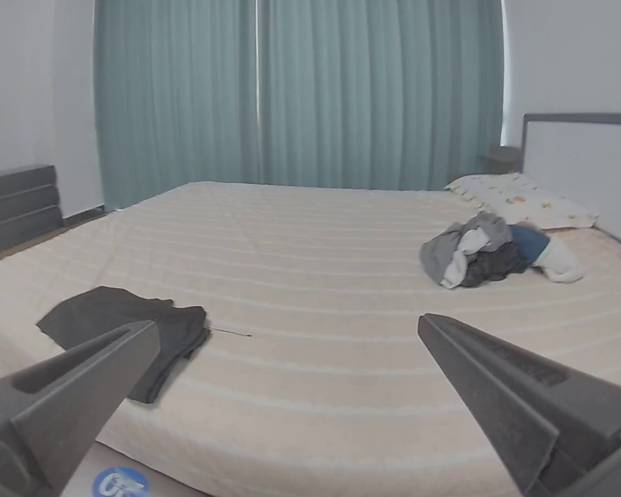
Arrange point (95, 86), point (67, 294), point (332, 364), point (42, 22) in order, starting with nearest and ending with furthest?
point (332, 364) → point (67, 294) → point (42, 22) → point (95, 86)

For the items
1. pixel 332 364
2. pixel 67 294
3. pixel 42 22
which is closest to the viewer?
pixel 332 364

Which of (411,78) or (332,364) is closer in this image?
(332,364)

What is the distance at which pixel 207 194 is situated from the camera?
1.429 metres

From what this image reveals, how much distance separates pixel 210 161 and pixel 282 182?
1.904 ft

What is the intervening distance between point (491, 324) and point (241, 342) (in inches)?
18.79

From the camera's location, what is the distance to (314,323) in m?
0.556

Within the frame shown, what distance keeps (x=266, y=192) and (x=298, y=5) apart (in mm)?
1295

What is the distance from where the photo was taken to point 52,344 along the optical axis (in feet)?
1.322

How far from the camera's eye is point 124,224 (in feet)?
3.150

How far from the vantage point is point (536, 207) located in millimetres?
936

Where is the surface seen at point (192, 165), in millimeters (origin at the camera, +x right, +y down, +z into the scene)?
(-917, -619, 2033)

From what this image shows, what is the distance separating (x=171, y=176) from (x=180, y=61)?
925 mm

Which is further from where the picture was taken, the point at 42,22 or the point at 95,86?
the point at 95,86

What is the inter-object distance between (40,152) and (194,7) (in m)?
1.718

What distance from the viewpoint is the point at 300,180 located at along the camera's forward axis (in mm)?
1966

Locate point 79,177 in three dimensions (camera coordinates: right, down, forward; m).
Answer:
(-2.014, -0.524, 1.968)

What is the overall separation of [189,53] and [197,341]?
82.22 inches

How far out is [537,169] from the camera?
1233mm

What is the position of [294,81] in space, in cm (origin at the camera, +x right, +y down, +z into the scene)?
(-8.9, -109.9, 167.7)

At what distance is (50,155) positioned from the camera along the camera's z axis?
165.2cm

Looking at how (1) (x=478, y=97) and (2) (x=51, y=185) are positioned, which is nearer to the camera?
(1) (x=478, y=97)

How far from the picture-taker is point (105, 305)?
1.662ft
